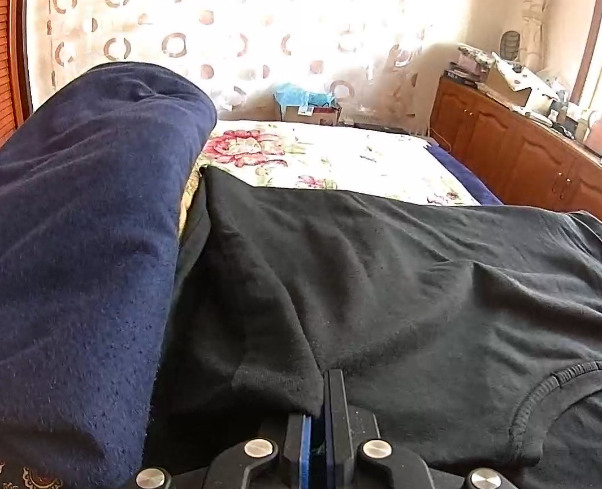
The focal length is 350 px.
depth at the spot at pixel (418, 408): 6 in
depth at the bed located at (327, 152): 43 in
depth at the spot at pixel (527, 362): 7 in
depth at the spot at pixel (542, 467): 5 in
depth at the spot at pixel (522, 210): 13 in
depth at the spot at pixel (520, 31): 57 in
